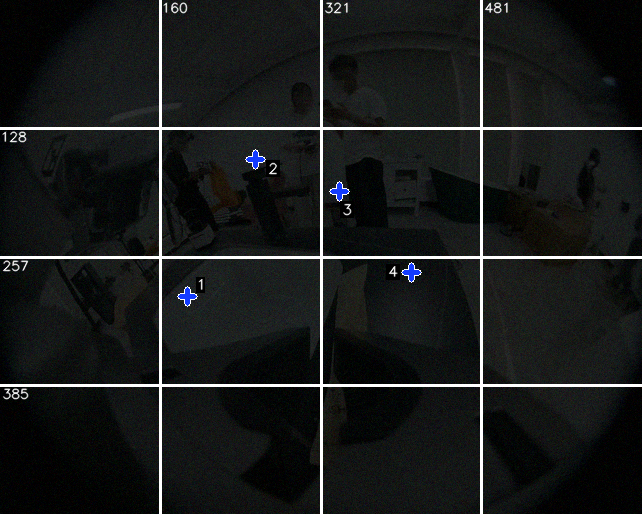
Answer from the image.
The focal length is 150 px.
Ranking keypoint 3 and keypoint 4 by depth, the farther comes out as keypoint 3.
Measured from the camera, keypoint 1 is 33 centimetres away.
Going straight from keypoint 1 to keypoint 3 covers 273 centimetres.
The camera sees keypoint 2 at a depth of 269 centimetres.
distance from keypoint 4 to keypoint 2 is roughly 351 centimetres
